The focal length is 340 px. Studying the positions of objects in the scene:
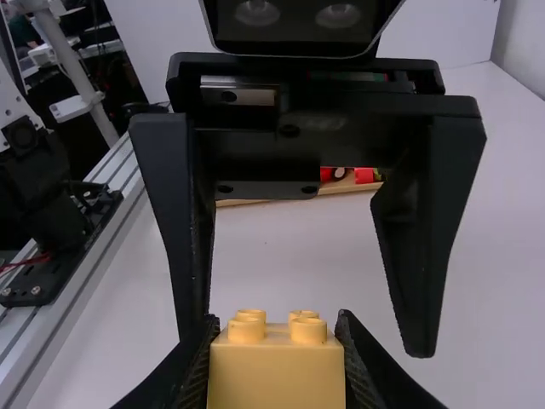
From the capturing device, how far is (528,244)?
34.5cm

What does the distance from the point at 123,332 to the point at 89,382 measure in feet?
0.18

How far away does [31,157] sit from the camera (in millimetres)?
347

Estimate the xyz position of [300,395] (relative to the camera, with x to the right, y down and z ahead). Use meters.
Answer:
(0.006, 0.042, 0.075)

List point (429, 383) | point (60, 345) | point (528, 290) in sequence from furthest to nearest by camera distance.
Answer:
point (60, 345), point (528, 290), point (429, 383)

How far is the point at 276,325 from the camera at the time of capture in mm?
96

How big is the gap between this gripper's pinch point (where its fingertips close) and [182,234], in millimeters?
40

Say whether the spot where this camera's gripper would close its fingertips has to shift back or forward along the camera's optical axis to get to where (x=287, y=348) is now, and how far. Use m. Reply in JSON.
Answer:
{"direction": "back", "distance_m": 0.018}

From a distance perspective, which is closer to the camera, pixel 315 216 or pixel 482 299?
pixel 482 299

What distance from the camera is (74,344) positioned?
366mm

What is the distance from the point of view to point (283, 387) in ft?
0.25

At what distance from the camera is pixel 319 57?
108 mm

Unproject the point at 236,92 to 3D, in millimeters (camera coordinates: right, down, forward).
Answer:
(-13, -40, 115)

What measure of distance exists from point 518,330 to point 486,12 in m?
0.66

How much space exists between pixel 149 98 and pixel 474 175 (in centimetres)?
84.4

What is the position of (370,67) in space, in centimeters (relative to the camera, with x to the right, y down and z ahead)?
(3.5, -5.0, 11.8)

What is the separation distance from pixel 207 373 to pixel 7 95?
36.6cm

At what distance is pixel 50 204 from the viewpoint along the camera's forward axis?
1.274 ft

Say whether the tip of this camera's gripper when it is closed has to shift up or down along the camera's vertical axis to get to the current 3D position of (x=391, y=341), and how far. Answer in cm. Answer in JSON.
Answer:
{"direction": "down", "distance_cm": 8.4}

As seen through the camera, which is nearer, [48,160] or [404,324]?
[404,324]

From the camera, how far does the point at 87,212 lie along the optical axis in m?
0.47

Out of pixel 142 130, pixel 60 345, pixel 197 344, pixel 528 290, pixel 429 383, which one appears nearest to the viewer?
pixel 197 344

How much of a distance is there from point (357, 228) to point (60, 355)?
0.36 m

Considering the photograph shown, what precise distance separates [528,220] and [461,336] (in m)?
0.17

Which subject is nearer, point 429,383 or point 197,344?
point 197,344

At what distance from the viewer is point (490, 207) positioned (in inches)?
15.53

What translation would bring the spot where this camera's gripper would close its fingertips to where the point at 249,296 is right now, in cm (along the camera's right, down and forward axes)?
(-2.8, 6.3, 27.3)
